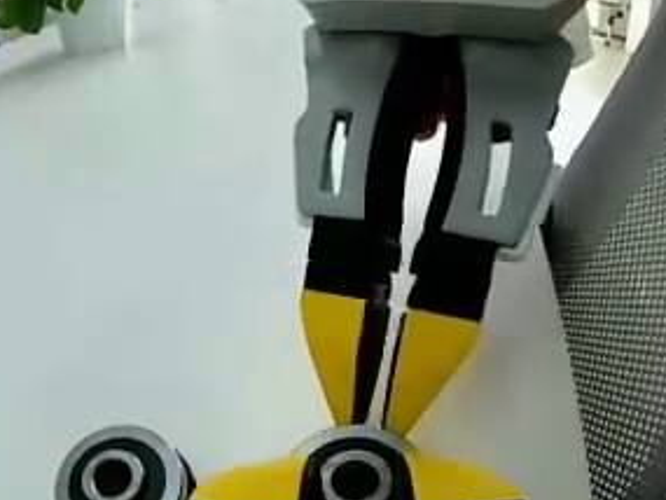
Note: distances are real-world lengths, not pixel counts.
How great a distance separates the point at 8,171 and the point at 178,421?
30.8 centimetres

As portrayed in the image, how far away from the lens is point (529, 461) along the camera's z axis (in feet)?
0.46

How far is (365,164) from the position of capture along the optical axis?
144 mm

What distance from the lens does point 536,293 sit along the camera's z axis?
205 millimetres

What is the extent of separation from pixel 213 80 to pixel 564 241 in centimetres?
39.1

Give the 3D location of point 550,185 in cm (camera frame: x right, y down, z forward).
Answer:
(6.0, -1.8, 12.7)

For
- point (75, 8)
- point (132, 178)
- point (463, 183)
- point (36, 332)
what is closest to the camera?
point (463, 183)

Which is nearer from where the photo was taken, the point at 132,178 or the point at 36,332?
the point at 36,332

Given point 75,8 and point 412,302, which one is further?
point 75,8

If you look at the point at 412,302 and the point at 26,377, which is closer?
the point at 412,302

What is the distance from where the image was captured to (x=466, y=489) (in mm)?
91

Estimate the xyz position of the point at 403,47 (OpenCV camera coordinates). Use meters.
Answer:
(0.021, -0.062, 0.140)

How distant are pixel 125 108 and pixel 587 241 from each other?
1.367ft

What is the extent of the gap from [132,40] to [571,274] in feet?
2.60

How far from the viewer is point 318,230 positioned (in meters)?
0.15

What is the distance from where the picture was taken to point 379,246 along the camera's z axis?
0.481 ft

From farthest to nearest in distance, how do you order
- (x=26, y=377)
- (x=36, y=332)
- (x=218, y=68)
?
(x=218, y=68)
(x=36, y=332)
(x=26, y=377)

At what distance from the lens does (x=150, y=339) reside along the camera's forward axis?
7.62 inches

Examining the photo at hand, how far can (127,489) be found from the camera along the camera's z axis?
12.0 cm

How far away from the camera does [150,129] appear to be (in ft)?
1.26

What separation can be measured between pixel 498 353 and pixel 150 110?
376mm

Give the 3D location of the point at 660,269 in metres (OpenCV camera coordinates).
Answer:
(0.130, 0.009, 0.166)

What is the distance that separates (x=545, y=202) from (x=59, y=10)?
787 mm
